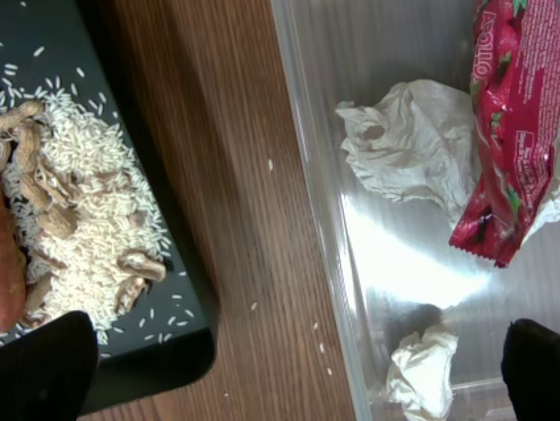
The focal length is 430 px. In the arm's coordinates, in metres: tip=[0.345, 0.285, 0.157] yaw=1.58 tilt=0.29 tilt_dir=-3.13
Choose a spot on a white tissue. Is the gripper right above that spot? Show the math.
White tissue: at (419, 388)
Spot straight below the gripper: (301, 196)
Offset right in the image ≈ 0.068 m
Offset up in the image ≈ -0.104 m
Image right, in the arm's axes = (cos(yaw), sin(yaw)) = (cos(1.58), sin(1.58)) = (-0.009, 1.000)
Image up, in the arm's axes = (-sin(yaw), cos(yaw)) = (-1.000, -0.009)
Move = offset right × image right + offset up × image up = 0.068 × (-0.009, 1.000) + (-0.104) × (-1.000, -0.009) = (0.103, 0.069) m
New position = tip + move = (0.345, 0.285) + (0.103, 0.069) = (0.448, 0.354) m
Distance to move = √(0.103² + 0.069²) = 0.124 m
Lined up (within 0.02 m)? 0.124 ≥ 0.02, so no
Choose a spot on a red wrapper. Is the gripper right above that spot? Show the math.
Red wrapper: at (530, 37)
Spot straight below the gripper: (301, 196)
Offset right in the image ≈ 0.104 m
Offset up in the image ≈ 0.083 m
Image right, in the arm's axes = (cos(yaw), sin(yaw)) = (cos(1.58), sin(1.58)) = (-0.009, 1.000)
Image up, in the arm's axes = (-sin(yaw), cos(yaw)) = (-1.000, -0.009)
Move = offset right × image right + offset up × image up = 0.104 × (-0.009, 1.000) + 0.083 × (-1.000, -0.009) = (-0.084, 0.103) m
New position = tip + move = (0.345, 0.285) + (-0.084, 0.103) = (0.261, 0.388) m
Distance to move = √((-0.084)² + 0.103²) = 0.133 m
Lined up (within 0.02 m)? 0.133 ≥ 0.02, so no
